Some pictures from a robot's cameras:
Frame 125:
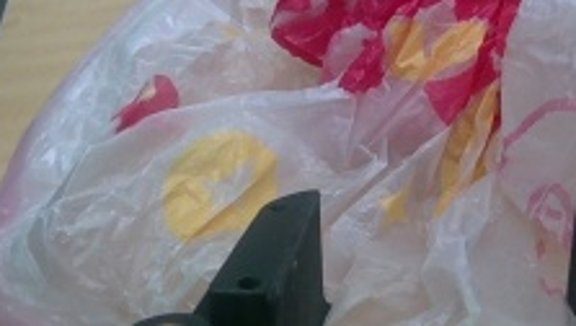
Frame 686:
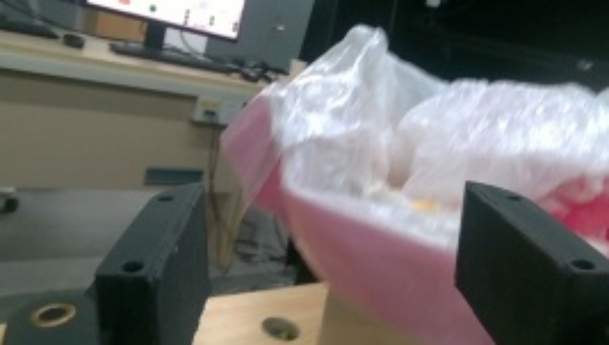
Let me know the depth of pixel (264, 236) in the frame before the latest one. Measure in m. Approximately 0.083 m.
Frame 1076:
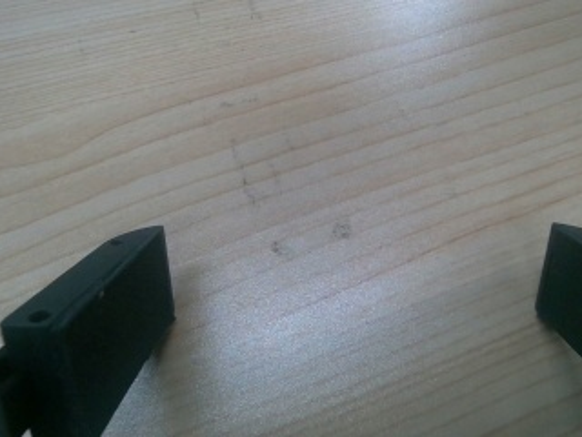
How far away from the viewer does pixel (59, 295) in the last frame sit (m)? Approximately 0.063 m.
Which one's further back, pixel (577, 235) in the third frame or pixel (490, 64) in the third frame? Pixel (490, 64) in the third frame.
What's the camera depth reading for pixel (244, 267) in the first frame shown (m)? Approximately 0.074 m.
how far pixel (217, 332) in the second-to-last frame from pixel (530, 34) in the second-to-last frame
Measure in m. Approximately 1.172 m.
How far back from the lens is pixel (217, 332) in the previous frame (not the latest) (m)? Approximately 0.570 m.
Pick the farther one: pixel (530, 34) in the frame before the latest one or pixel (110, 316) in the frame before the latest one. Pixel (530, 34) in the frame before the latest one.
